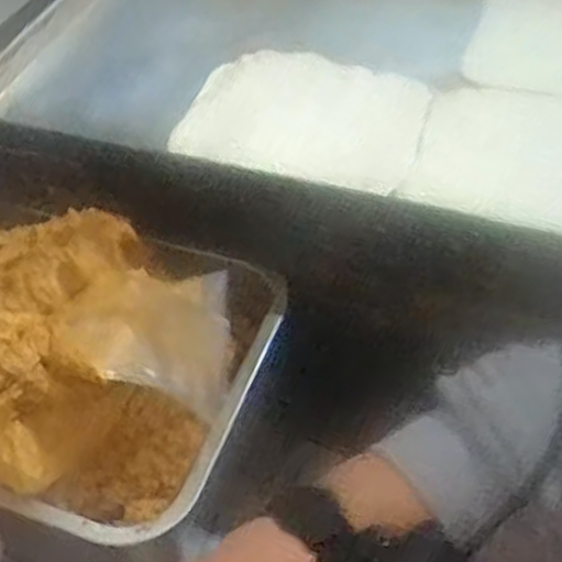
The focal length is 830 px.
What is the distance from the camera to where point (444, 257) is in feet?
2.005

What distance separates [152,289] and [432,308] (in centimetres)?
21.7

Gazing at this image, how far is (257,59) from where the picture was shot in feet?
2.459

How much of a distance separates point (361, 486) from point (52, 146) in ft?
1.333

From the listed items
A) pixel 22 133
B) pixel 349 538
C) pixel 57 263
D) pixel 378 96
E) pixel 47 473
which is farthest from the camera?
pixel 378 96

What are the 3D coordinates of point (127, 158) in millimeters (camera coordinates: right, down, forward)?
(-120, -96, 637)

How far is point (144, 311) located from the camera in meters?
0.566

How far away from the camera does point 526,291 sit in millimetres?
613

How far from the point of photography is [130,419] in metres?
0.571

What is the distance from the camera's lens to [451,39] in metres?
0.942

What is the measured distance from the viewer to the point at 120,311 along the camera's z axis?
1.855 feet

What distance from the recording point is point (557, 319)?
2.046ft

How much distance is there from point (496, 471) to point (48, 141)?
1.463 ft

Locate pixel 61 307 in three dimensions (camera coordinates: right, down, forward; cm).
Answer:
(-15.8, 1.9, 58.6)

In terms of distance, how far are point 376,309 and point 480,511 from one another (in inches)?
11.83

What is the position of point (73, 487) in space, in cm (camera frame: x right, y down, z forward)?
(-14.3, 14.2, 56.5)

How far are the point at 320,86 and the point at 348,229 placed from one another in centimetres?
18.5

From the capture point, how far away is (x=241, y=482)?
0.665 metres

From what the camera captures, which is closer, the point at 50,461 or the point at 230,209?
the point at 50,461

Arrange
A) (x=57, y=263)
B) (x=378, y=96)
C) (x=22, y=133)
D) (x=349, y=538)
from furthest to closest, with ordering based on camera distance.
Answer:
1. (x=378, y=96)
2. (x=22, y=133)
3. (x=57, y=263)
4. (x=349, y=538)

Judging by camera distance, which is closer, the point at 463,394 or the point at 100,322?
the point at 463,394

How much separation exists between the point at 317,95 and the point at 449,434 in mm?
420

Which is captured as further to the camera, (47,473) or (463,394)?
(47,473)
